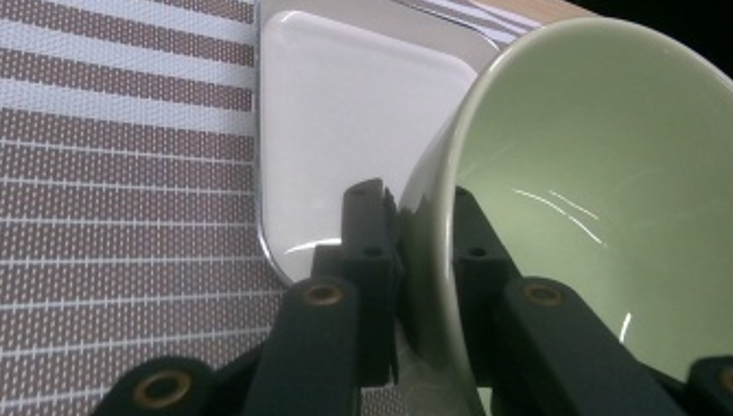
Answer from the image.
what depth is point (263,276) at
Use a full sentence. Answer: From the viewpoint of this photo, point (263,276) is 17.2 centimeters away.
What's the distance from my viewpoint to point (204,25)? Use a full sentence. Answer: In this image, the depth of point (204,25) is roughly 19.5 centimeters.
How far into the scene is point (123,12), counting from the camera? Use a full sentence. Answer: Along the camera's viewing axis, point (123,12) is 17.8 centimeters out.
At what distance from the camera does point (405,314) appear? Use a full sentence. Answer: Seen from the camera, point (405,314) lies at a depth of 8.4 centimeters.
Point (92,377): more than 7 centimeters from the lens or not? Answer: yes
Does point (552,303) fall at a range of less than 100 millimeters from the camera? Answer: yes
